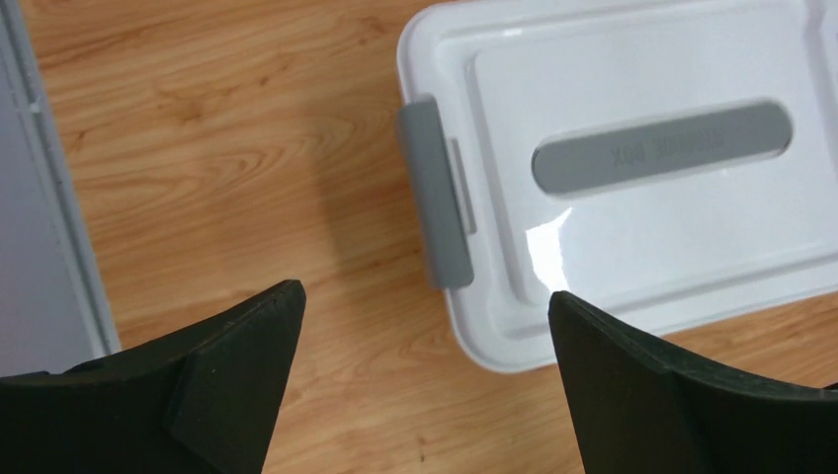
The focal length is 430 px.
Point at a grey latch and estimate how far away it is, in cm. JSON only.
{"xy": [423, 148], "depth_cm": 23.2}
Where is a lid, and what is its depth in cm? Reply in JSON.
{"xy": [629, 135], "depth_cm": 24.5}
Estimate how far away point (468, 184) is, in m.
0.233
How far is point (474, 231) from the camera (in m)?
0.232
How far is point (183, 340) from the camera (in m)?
0.091
